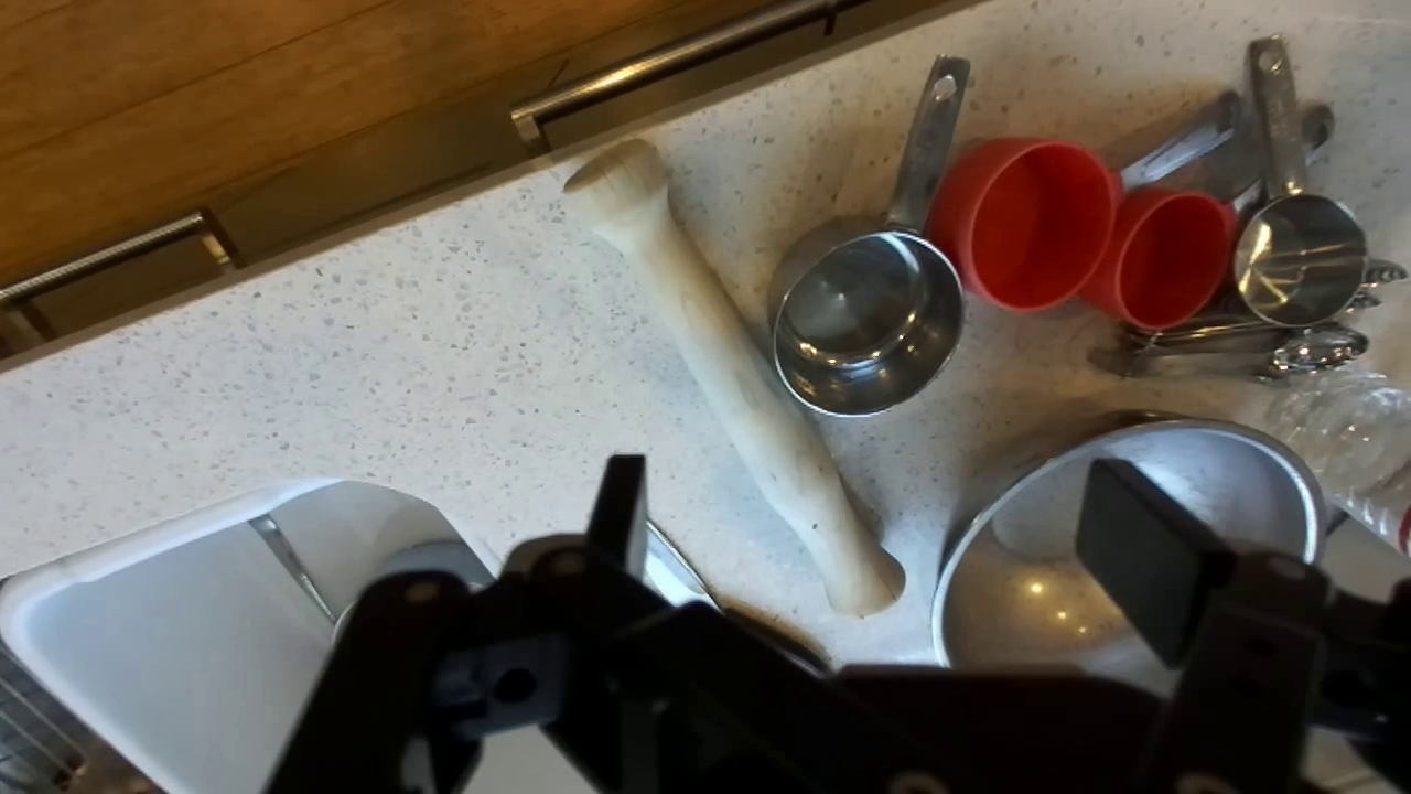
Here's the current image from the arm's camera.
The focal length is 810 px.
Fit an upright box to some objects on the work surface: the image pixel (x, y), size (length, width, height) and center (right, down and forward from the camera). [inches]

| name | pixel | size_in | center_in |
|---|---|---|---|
| red measuring cup | [1025, 224] | [3.1, 2.7, 1.9] | [5.4, -3.1, 14.1] |
| red measuring cup | [1167, 254] | [2.5, 2.3, 1.8] | [8.0, -2.6, 14.6] |

